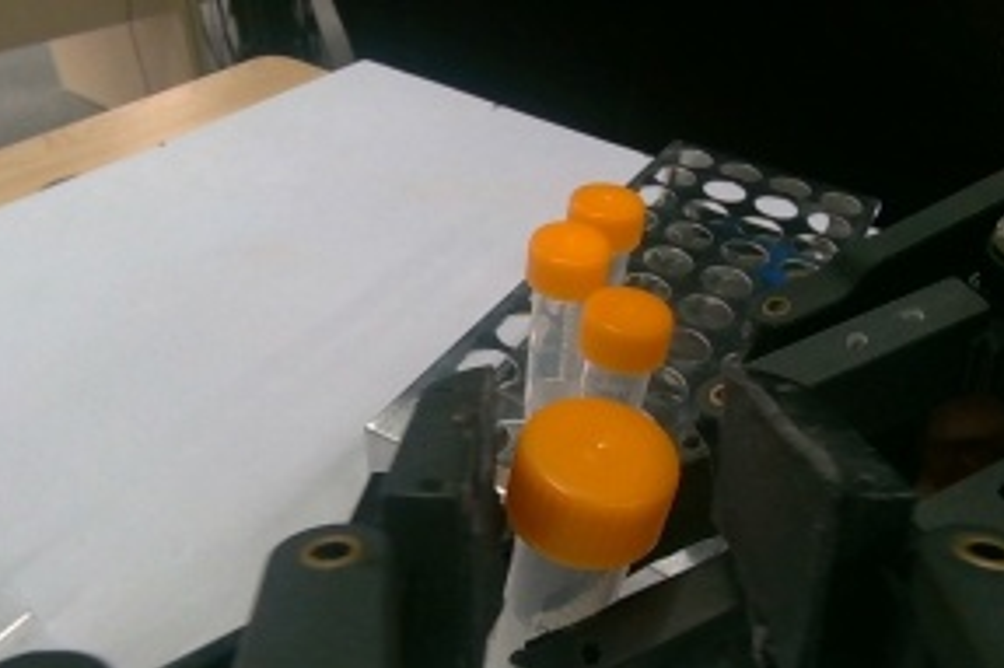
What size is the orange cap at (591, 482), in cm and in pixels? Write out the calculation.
Real size ≈ 2.1 cm
Opposite edges: (512, 463), (668, 502)
Size in pixels = √((668 - 512)² + (502 - 463)²) = 161 px
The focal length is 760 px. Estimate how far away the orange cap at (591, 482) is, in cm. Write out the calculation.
Distance = focal length · real size / size in pixels = 760 · 2.1 / 161 = 9.9 cm
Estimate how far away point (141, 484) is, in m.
0.28
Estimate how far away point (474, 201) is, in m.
0.46
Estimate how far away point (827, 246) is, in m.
0.31
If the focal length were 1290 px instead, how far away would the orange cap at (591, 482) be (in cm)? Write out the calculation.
Distance = focal length · real size / size in pixels = 1290 · 2.1 / 161 = 16.8 cm
